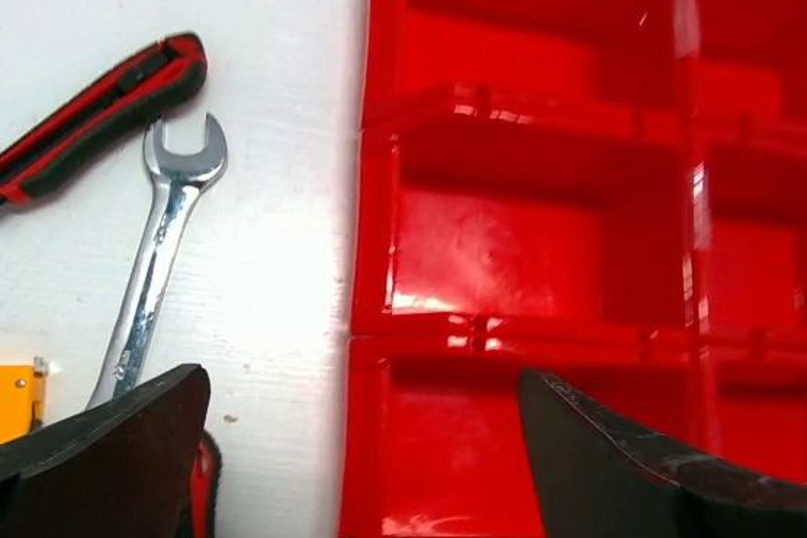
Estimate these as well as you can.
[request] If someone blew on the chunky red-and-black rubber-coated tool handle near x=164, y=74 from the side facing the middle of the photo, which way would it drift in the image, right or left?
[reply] Left.
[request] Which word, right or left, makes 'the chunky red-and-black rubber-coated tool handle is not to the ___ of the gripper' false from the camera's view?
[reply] Left.
